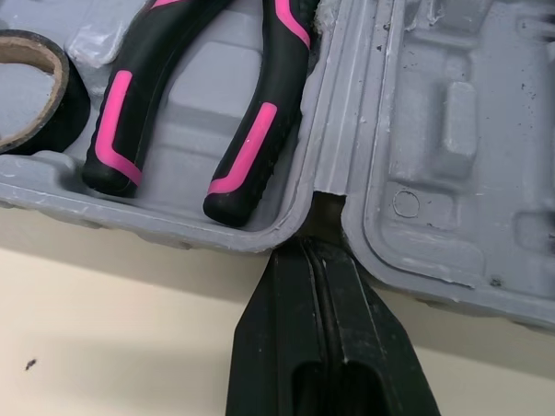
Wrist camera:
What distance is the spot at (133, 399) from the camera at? 9.1cm
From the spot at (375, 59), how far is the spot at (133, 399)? 10.9cm
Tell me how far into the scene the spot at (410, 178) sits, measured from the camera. 9.9cm
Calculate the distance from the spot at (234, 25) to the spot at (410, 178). 7.5cm
